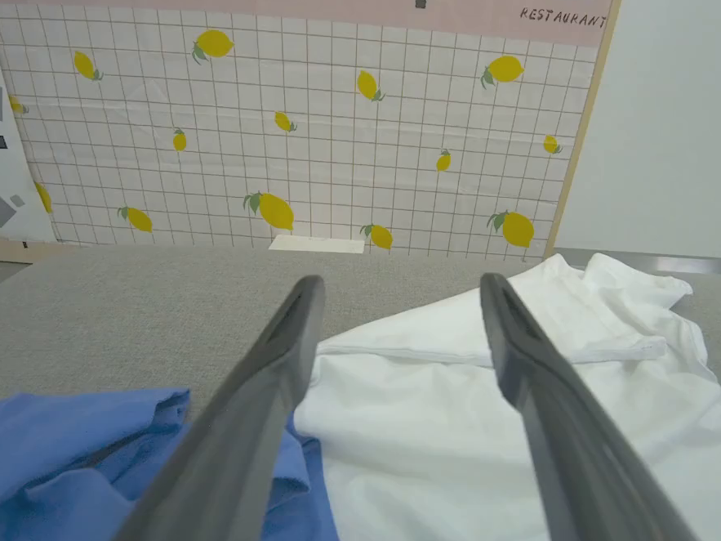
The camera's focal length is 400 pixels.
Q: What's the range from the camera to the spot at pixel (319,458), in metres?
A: 0.246 m.
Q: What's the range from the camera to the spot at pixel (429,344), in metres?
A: 0.316 m.
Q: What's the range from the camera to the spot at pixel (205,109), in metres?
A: 0.897 m.
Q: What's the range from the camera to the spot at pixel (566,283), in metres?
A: 0.415 m.
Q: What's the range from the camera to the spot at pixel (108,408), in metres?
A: 0.228 m.
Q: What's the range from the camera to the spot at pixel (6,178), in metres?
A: 1.002 m.
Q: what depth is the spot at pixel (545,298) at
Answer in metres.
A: 0.399 m.
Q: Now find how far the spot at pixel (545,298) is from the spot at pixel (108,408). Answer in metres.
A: 0.371 m.
